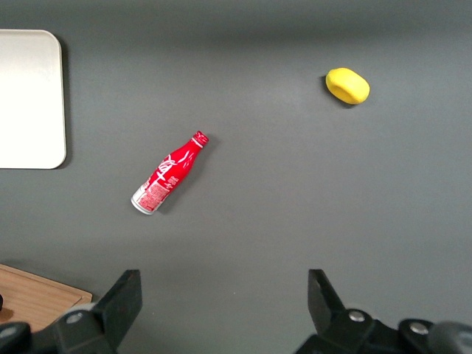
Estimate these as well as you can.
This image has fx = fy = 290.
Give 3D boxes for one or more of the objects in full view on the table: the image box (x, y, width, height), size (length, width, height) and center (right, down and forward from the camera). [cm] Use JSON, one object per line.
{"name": "red coca-cola bottle", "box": [131, 131, 78, 84], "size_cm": [18.0, 4.9, 6.5], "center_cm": [-11.8, -0.9, 54.4]}
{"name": "yellow lemon", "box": [326, 68, 44, 37], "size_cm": [8.3, 5.0, 4.8], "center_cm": [20.6, -17.0, 53.6]}

